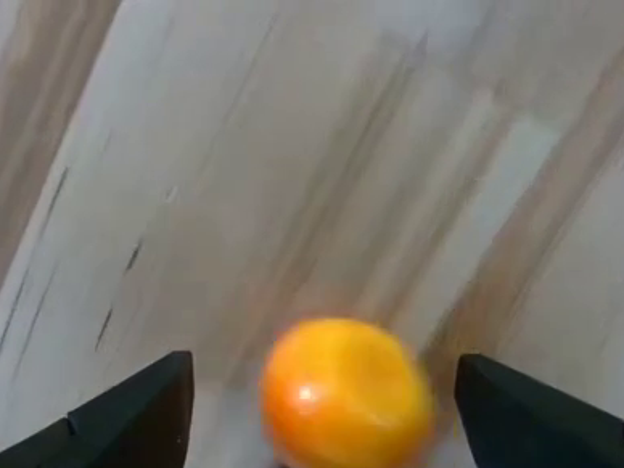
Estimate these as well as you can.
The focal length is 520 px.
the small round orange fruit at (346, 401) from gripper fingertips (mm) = 17
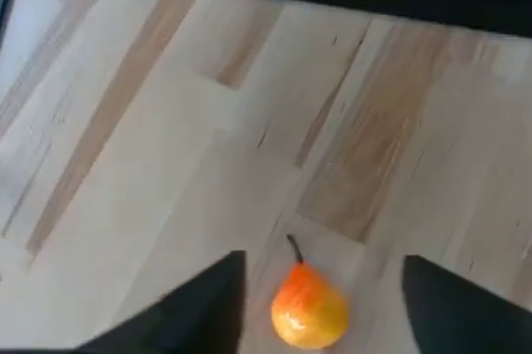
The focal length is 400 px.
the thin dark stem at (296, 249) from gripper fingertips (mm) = 76
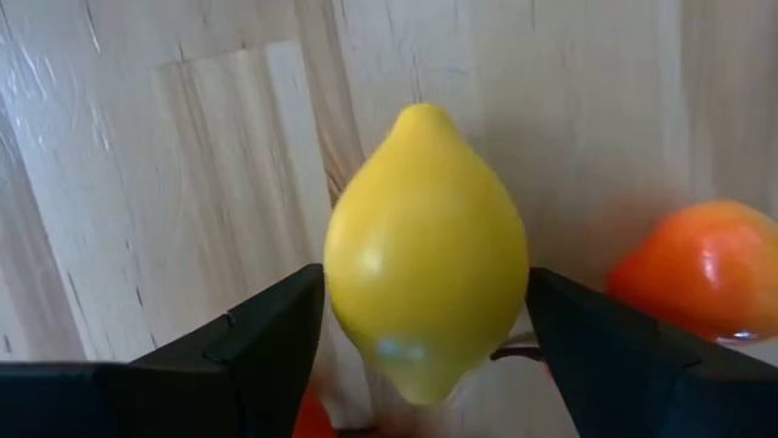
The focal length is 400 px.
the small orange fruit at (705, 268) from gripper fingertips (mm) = 64
